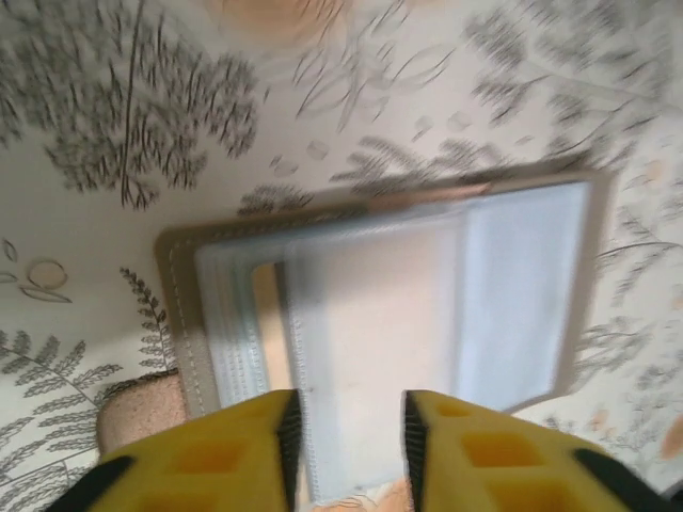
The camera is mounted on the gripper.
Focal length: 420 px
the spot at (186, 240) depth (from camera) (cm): 10.6
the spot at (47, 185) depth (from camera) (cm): 9.0
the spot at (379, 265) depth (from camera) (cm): 13.1
